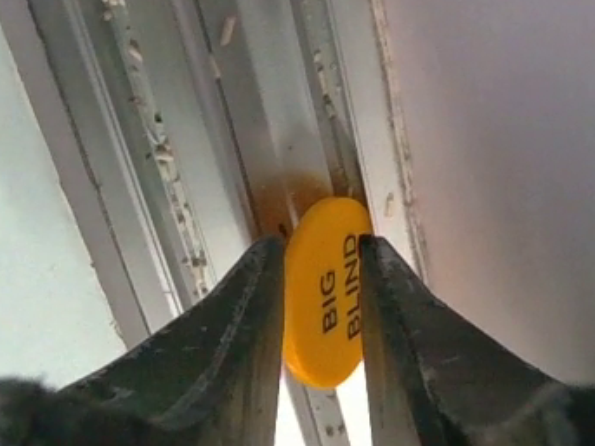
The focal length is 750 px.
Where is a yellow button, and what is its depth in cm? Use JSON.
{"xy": [325, 323], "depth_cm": 16.6}
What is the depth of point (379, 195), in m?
0.196
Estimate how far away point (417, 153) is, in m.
0.192
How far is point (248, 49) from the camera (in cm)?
17.7
